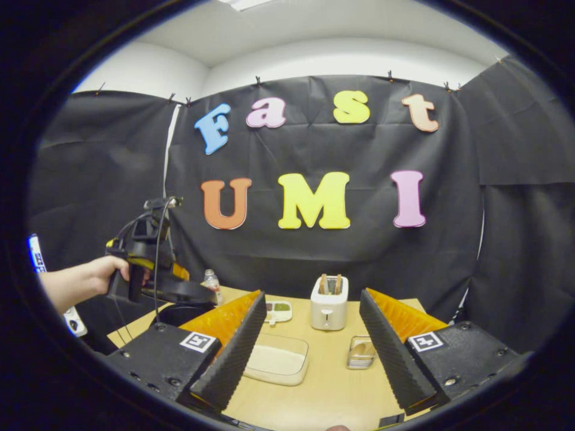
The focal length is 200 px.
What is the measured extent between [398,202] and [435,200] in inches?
8.20

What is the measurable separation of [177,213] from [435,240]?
1.46 m

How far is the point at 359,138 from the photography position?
0.86 meters

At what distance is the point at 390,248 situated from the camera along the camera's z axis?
810 millimetres

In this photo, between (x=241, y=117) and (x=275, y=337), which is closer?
(x=275, y=337)

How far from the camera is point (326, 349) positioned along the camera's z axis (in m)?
0.46

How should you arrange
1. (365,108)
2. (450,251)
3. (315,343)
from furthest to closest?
(365,108) > (450,251) > (315,343)

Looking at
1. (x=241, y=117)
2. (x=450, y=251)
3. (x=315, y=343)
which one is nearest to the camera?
(x=315, y=343)

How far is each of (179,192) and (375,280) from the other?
49.92 inches

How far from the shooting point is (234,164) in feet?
3.36

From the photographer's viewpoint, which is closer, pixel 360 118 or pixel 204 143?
pixel 360 118

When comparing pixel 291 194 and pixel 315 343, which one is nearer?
pixel 315 343

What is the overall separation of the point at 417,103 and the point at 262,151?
3.182 feet

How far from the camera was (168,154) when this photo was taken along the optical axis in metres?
1.06

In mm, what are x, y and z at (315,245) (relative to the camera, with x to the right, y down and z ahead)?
(134, 167, 923)

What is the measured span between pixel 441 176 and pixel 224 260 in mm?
1274

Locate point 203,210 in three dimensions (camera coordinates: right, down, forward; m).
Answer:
(-0.498, -0.036, 1.067)

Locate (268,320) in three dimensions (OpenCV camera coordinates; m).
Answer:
(-0.085, 0.460, 0.648)

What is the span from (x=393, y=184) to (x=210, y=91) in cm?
144.0

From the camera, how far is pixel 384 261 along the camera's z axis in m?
0.82

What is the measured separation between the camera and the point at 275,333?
57.3cm

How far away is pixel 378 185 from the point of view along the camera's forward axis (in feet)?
2.76

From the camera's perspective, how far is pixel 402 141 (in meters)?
0.79
